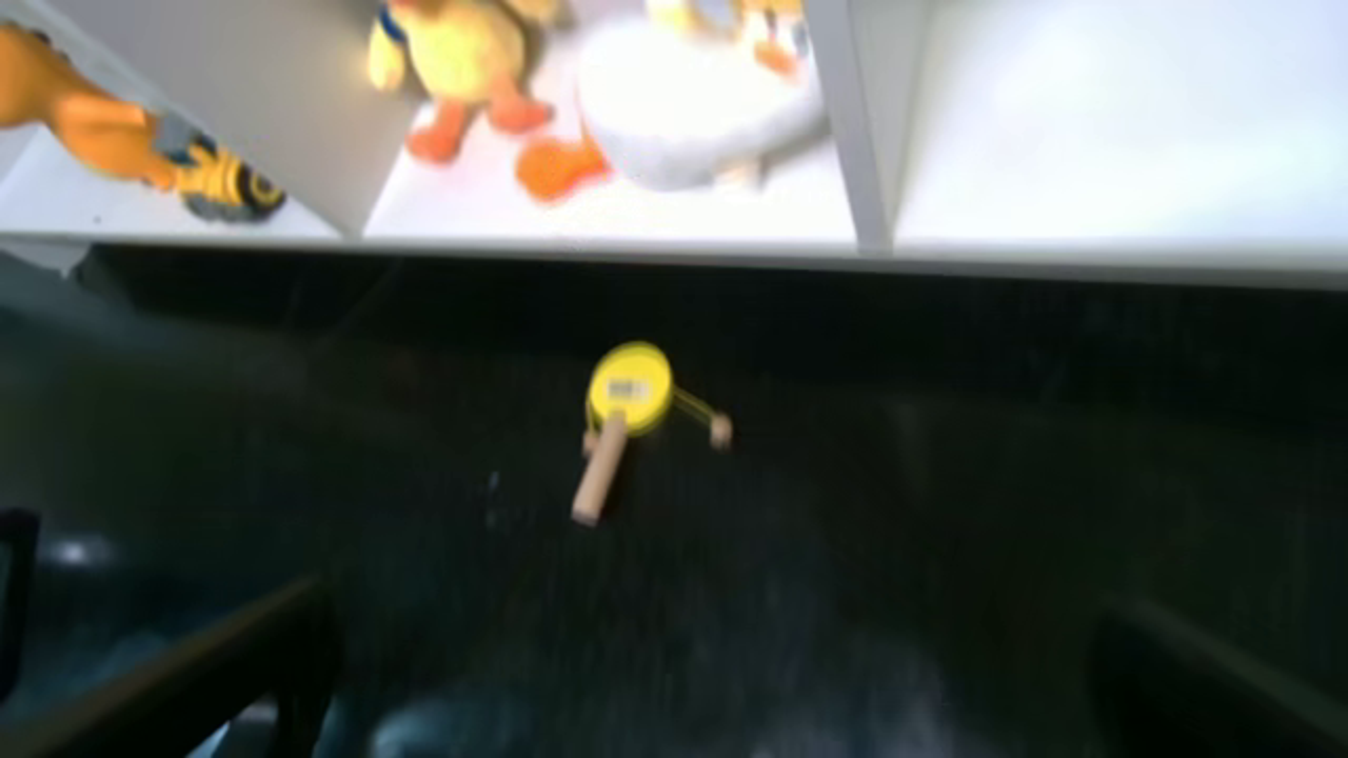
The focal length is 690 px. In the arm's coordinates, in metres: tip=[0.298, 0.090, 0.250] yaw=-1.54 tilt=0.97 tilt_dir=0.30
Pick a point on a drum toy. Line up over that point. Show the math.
Drum toy: pixel (626, 405)
Spot straight below the gripper: (866, 668)
Error right in the picture ≈ -0.119 m
Error up in the picture ≈ 0.138 m
Picture right, in the arm's axes = (cos(yaw), sin(yaw)) = (cos(-1.54), sin(-1.54)) = (0.031, -1.000)
Picture up, in the arm's axes = (-sin(yaw), cos(yaw)) = (1.000, 0.031)
Move = error right × picture right + error up × picture up = -0.119 × (0.031, -1.000) + 0.138 × (1.000, 0.031) = (0.134, 0.123) m
New position = tip + move = (0.298, 0.090) + (0.134, 0.123) = (0.432, 0.213) m
Distance to move = √(0.134² + 0.123²) = 0.182 m
Lined up before the move (within 0.02 m)? 0.182 ≥ 0.02, so no
